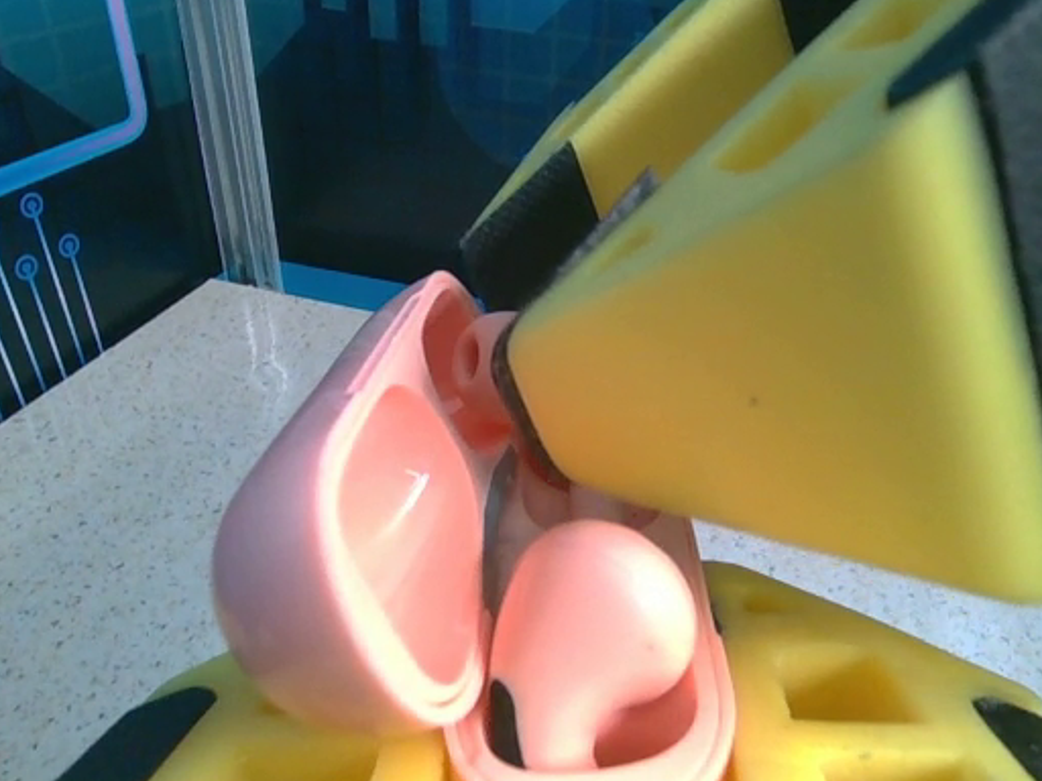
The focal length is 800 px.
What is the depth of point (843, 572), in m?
0.47
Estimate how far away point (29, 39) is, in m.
0.51
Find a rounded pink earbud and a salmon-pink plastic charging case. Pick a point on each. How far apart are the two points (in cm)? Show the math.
Rounded pink earbud: at (595, 629), depth ≈ 6.5 cm
Salmon-pink plastic charging case: at (351, 598), depth ≈ 5.9 cm
Offset across the image ≈ 1.9 cm
Depth offset = 6.5 - 5.9 = 0.6 cm
Total distance = √(offset across the image² + depth offset²) = √(1.9² + 0.6²) = 2.0 cm
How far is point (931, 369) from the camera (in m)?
0.05
